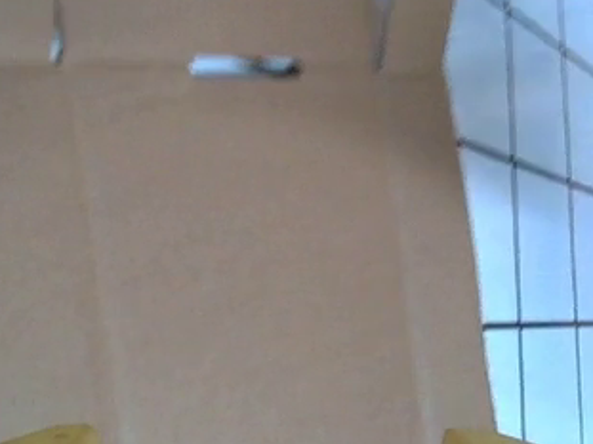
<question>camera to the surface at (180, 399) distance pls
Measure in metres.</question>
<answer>Seen from the camera, the surface at (180, 399) lies at a depth of 0.242 metres.</answer>
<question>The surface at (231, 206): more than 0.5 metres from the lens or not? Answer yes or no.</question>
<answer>no</answer>
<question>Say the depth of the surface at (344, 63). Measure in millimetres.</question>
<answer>Along the camera's viewing axis, the surface at (344, 63) is 329 millimetres out.</answer>
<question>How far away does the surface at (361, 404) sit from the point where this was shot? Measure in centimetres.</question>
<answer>The distance between the lens and the surface at (361, 404) is 32.1 centimetres.</answer>
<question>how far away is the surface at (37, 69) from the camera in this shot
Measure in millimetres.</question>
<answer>From the lens, the surface at (37, 69) is about 207 millimetres away.</answer>
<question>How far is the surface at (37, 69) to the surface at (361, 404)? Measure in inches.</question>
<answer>A straight line from the surface at (37, 69) to the surface at (361, 404) would be 7.6 inches long.</answer>
